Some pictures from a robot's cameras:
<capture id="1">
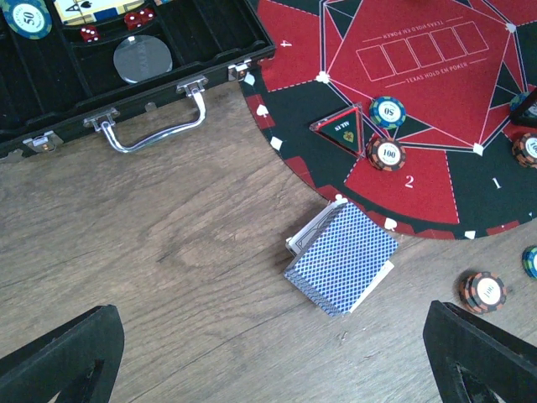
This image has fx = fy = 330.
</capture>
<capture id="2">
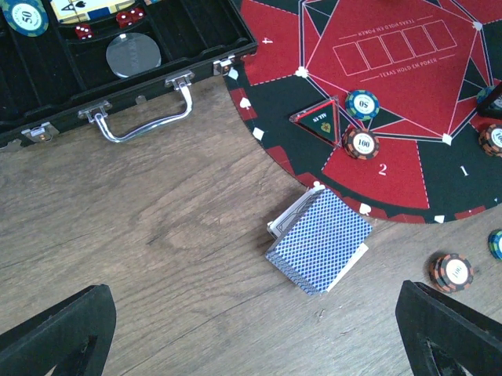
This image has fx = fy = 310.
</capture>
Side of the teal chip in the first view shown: right.
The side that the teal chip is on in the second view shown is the right.
